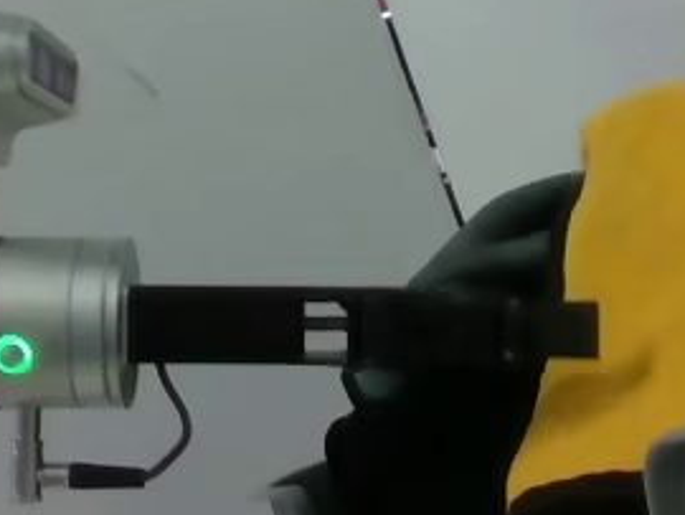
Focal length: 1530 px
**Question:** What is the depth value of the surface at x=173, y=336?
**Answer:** 47.5 cm.

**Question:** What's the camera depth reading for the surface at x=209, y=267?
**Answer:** 87.2 cm.

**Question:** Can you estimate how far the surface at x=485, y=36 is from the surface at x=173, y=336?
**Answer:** 43.9 cm.

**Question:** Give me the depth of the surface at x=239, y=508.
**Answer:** 85.7 cm.

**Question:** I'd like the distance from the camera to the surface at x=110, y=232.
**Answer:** 85.4 cm.

